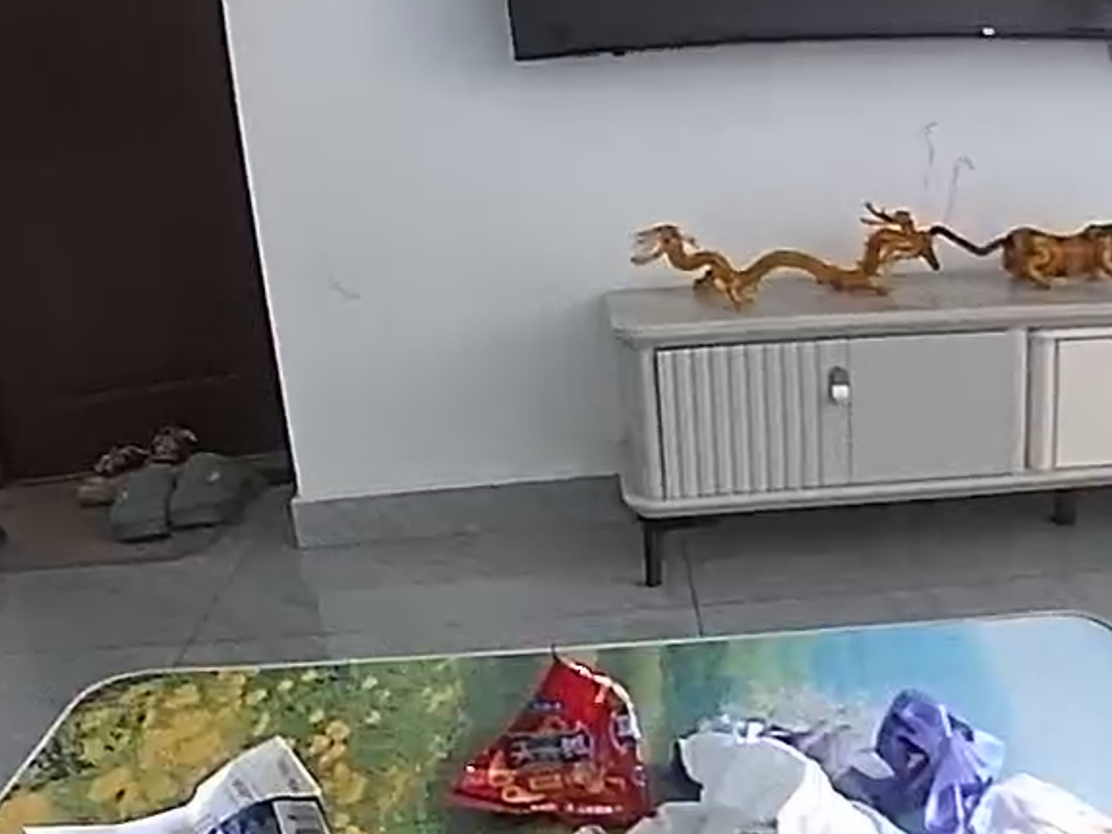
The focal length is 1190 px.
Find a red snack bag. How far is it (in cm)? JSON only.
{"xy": [567, 755], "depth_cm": 50.4}
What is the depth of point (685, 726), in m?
0.552
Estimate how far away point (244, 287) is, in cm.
261.6
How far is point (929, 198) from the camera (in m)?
1.813
